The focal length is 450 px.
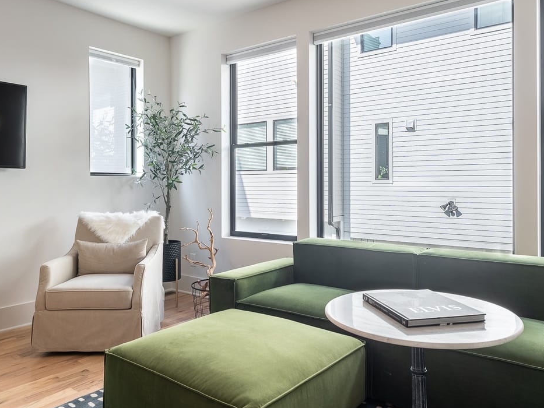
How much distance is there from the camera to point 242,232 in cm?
440

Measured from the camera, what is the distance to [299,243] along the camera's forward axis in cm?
324

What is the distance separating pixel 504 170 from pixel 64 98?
3489 millimetres

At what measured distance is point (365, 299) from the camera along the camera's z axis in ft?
5.92

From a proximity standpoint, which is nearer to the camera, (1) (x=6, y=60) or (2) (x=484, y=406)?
(2) (x=484, y=406)

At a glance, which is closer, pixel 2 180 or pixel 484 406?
pixel 484 406

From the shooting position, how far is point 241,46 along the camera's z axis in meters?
4.16

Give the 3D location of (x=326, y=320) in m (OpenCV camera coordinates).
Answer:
(0.29, 0.62, 2.45)

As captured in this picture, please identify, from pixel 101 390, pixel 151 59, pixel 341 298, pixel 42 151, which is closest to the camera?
pixel 341 298

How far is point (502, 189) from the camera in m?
3.00

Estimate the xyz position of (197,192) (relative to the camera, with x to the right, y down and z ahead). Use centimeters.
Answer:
(-76, -13, 455)

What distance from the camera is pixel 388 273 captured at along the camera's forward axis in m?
2.79

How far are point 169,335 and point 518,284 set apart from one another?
1.76 m

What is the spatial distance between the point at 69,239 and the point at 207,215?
128 centimetres

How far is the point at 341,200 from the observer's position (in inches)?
150

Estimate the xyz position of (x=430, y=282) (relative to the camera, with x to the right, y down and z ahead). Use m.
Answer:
(0.91, 0.45, 2.65)

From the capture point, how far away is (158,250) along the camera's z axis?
347 cm

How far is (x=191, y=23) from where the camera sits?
4.32 metres

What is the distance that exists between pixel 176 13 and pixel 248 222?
2066mm

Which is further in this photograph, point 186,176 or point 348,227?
point 186,176

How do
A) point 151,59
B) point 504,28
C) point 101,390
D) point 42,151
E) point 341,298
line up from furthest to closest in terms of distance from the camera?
point 151,59 → point 42,151 → point 504,28 → point 101,390 → point 341,298

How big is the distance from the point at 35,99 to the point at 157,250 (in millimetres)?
1619

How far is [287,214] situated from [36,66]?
246 cm
